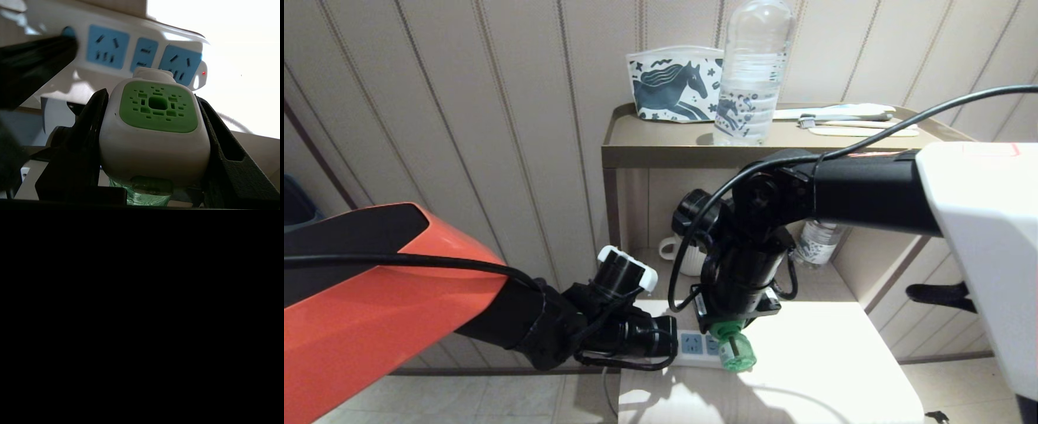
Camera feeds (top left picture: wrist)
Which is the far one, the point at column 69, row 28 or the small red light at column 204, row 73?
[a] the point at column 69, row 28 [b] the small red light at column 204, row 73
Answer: b
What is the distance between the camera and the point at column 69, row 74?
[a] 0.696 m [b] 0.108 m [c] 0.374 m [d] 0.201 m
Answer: d
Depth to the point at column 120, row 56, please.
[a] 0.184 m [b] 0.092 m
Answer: a
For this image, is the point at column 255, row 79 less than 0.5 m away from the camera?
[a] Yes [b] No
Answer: a
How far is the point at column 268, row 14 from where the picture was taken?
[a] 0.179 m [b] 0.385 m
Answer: a
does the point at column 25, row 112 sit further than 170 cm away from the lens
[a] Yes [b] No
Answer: b
